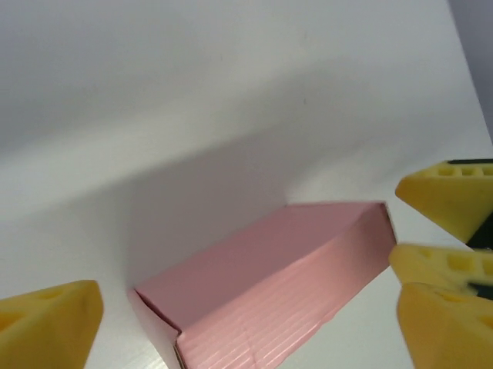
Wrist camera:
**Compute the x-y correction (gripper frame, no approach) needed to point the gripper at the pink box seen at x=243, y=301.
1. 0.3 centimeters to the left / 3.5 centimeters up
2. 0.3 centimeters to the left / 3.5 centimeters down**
2

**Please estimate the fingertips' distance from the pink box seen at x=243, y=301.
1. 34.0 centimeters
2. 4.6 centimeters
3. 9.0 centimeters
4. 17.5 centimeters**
2

